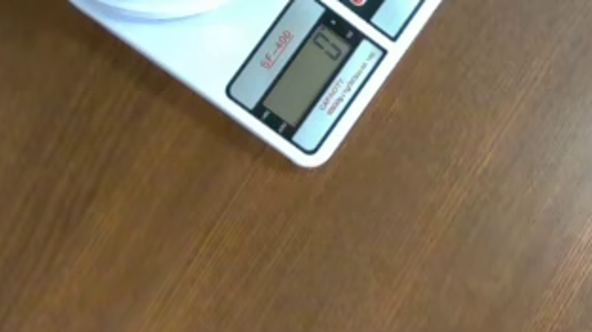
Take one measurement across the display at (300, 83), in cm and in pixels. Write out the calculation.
True size ≈ 5.1 cm
Edges: (278, 114), (336, 34)
Apparent size = √((336 - 278)² + (114 - 34)²) = 99 px
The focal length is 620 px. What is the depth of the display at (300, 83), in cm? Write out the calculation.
Distance from the camera = focal length · true size / apparent size = 620 · 5.1 / 99 = 31.9 cm
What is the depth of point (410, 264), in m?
0.325
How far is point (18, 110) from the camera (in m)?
0.330
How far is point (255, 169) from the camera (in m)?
0.328
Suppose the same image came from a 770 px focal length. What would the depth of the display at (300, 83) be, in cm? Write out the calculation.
Distance from the camera = focal length · true size / apparent size = 770 · 5.1 / 99 = 39.7 cm
